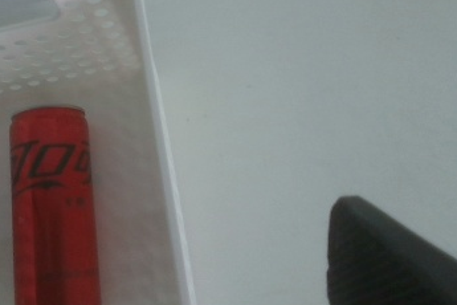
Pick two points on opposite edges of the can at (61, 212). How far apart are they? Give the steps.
Real size ≈ 5.5 cm
Edges: (13, 214), (94, 211)
Apparent size = √((94 − 13)² + (214 − 211)²) = 81 px
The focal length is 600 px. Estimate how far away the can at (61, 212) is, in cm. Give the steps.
Distance = focal length × real size / apparent size = 600 × 5.5 / 81 = 40.7 cm
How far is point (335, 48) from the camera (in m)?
0.449
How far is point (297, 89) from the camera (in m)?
0.445
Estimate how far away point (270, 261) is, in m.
0.409
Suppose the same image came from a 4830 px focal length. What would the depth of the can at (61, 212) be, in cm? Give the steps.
Distance = focal length × real size / apparent size = 4830 × 5.5 / 81 = 328.0 cm
